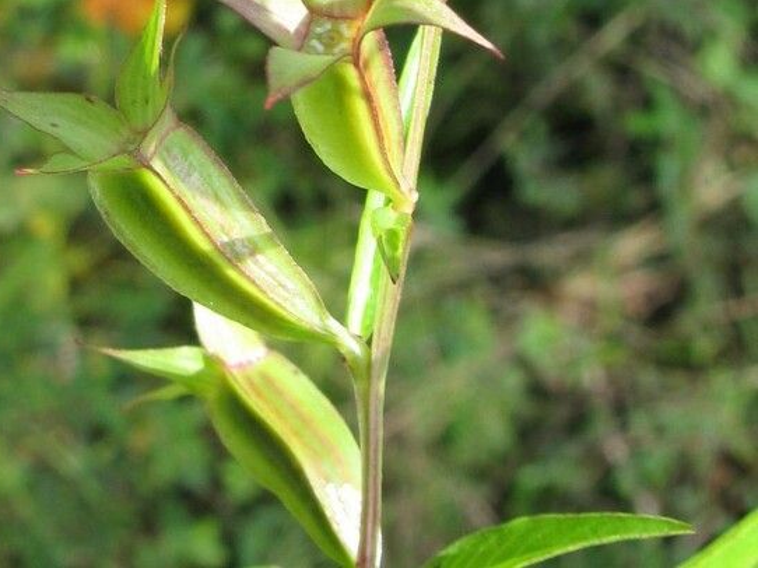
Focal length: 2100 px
What depth would a depth sensor at the camera report for point x=255, y=280? Tell me briefly.
Answer:
Point x=255, y=280 sits 11.8 cm from the camera.
How far does the green seed capsule at pixel x=334, y=39 sit from the ribbed seed capsule at pixel x=178, y=197? Answer in a sentence.
Answer:
The distance of the ribbed seed capsule at pixel x=178, y=197 from the green seed capsule at pixel x=334, y=39 is about 1.3 cm.
What is the distance between the camera and the ribbed seed capsule at pixel x=178, y=197? Answer in a sentence.
Answer:
Looking through the camera, the ribbed seed capsule at pixel x=178, y=197 is about 11.5 cm away.
